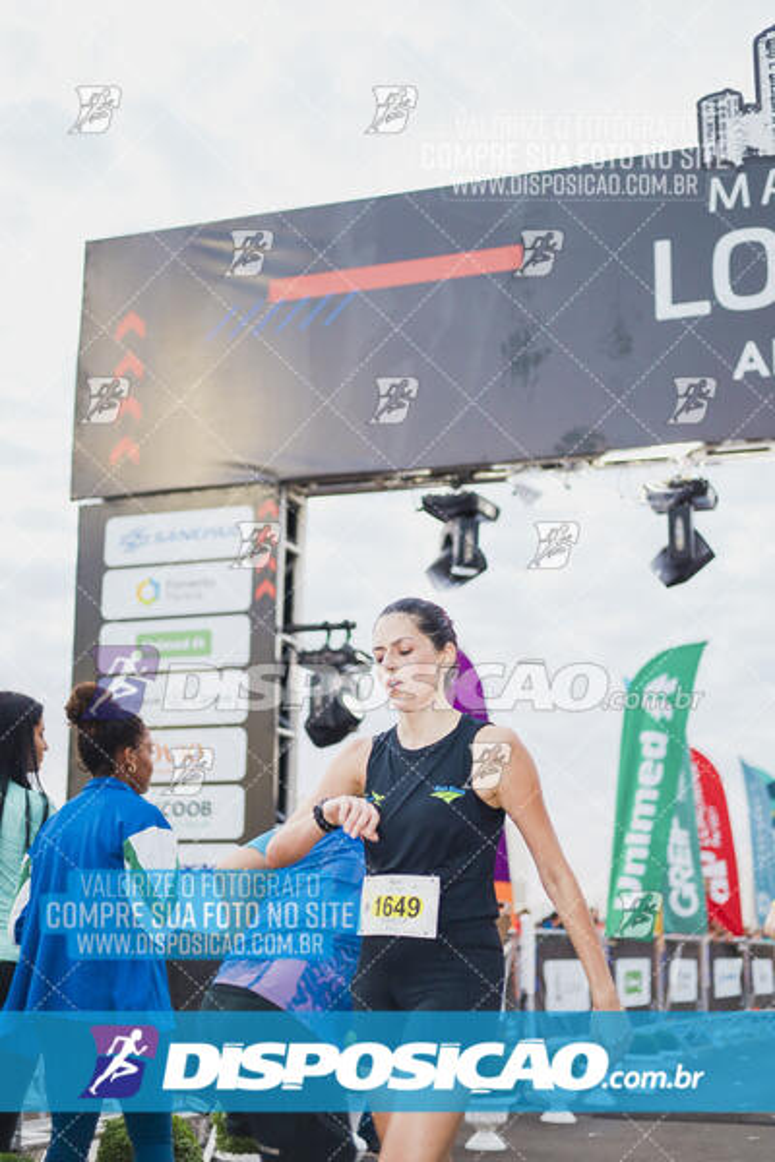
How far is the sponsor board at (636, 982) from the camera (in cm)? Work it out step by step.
Opposite edges: (633, 957), (633, 1009)
Actual size ≈ 40.4 cm
Size in the image = 1009 − 957 = 52 px
Focal length ≈ 1220 px
Distance = focal length × actual size / size in the image = 1220 × 40.4 / 52 = 947.8 cm
